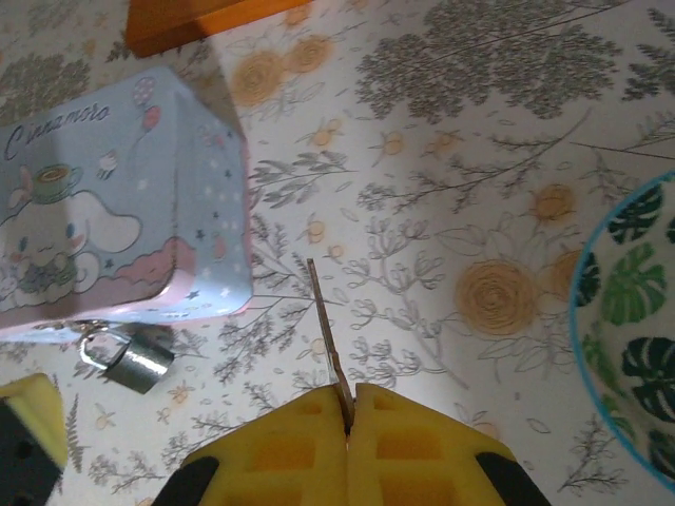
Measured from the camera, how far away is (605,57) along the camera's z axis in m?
0.216

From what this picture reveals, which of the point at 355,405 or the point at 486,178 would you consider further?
the point at 486,178

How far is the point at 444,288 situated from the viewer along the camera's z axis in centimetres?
21.5

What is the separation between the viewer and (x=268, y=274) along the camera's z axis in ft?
0.828

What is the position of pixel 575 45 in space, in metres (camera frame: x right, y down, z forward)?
(0.128, -0.113, 0.223)

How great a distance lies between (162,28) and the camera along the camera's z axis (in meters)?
0.316

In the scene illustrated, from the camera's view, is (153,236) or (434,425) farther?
(153,236)

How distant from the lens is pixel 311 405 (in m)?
0.081

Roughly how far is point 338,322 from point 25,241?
0.176m

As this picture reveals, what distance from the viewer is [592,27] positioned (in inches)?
8.74

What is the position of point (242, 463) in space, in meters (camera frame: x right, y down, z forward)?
(-0.015, 0.033, 0.063)

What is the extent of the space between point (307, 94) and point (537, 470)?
0.820ft

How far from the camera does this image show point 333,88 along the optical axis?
0.885 ft

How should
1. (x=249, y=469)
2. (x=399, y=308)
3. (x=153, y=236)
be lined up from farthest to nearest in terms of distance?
1. (x=399, y=308)
2. (x=153, y=236)
3. (x=249, y=469)

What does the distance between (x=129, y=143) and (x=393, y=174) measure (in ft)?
0.472

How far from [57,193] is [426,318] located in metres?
0.210

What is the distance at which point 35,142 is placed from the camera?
23.8cm
